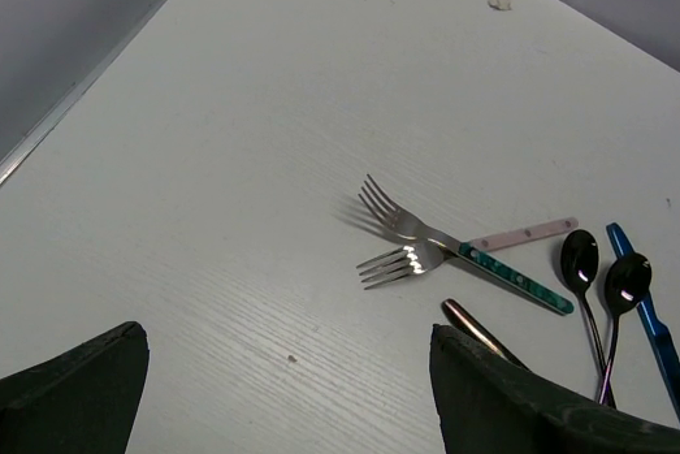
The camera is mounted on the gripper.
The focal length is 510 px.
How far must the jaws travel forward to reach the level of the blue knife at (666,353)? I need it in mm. 148 mm
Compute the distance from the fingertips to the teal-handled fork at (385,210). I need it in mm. 294 mm
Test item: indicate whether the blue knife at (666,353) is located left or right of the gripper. Right
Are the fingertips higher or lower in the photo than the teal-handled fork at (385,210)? Lower
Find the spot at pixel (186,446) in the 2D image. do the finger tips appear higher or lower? Higher
